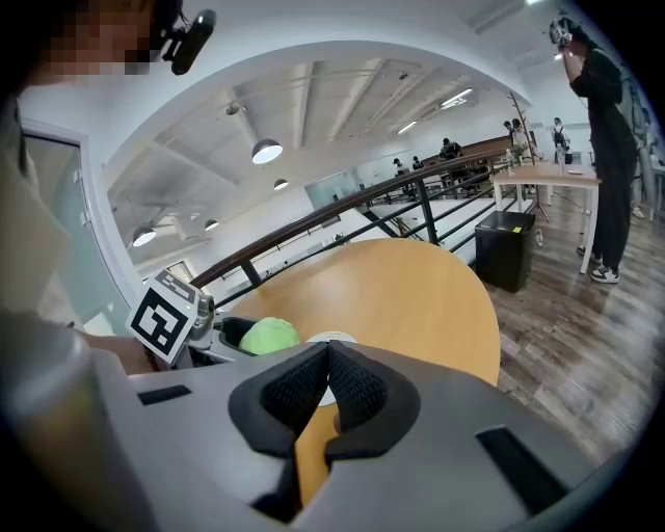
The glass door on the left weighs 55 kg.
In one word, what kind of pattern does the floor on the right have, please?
Woodgrain

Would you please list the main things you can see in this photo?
There is a rounded tabletop, a railing, hanging lamps, a black-and-white marker, a light green object and some people.

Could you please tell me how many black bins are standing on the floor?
One black bin

nearer the camera? pixel column 473, row 315 or pixel column 223, row 201
Pixel column 473, row 315

Please report the distance between the lens and pixel column 441, row 202. [meters] A rough figure will do.
3.4 metres

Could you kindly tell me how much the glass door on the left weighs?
55 kg

Could you check which is nearer to the camera, pixel column 194, row 174 or pixel column 346, row 169?
Pixel column 194, row 174

Pixel column 258, row 161 vs the spot at column 268, row 336, which is nearer the lens?
The spot at column 268, row 336

